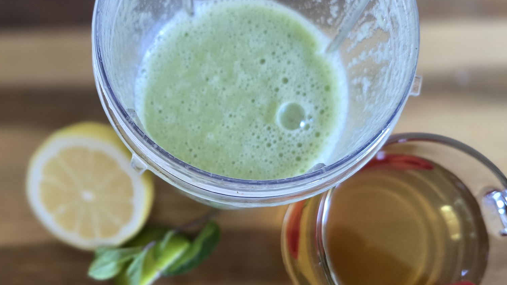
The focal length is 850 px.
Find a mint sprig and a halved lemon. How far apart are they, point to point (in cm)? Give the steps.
Mint sprig: pixel (153, 256), depth ≈ 34.5 cm
Halved lemon: pixel (88, 187), depth ≈ 35.0 cm
Gap across the image ≈ 3.9 cm
Depth gap = 35.0 - 34.5 = 0.5 cm
Total distance = √(gap across the image² + depth gap²) = √(3.9² + 0.5²) = 3.9 cm
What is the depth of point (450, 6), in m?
0.383
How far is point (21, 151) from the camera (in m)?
0.372
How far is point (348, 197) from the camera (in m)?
0.345
